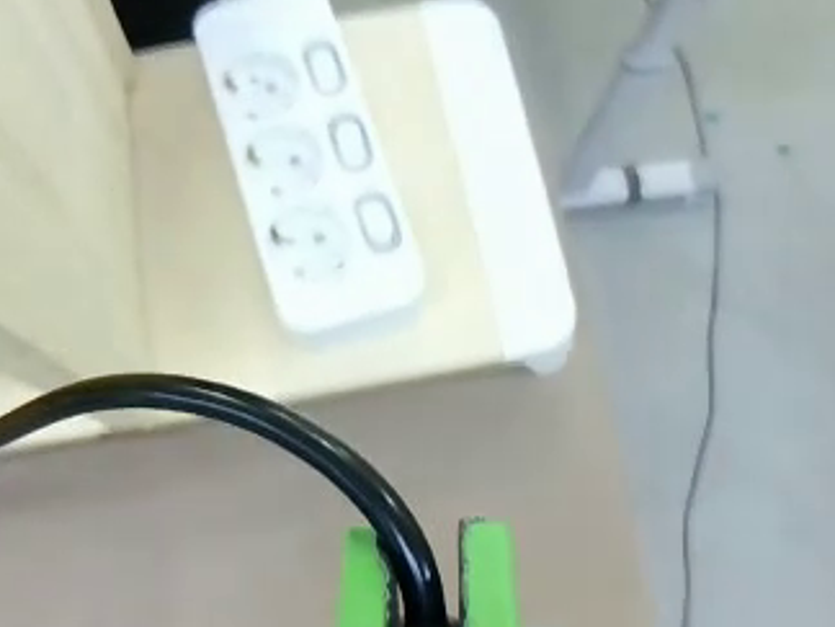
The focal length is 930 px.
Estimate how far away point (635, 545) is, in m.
0.480
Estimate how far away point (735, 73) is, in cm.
159.0
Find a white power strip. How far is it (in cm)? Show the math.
Location: (331, 225)
Edge pixels: (233, 156), (370, 111)
Size in the image = sqrt((370 - 233)^2 + (156 - 111)^2) = 144 px
True size: about 6.8 cm
Depth = focal length * true size / size in the image = 930 * 6.8 / 144 = 43.9 cm
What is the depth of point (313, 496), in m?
0.477
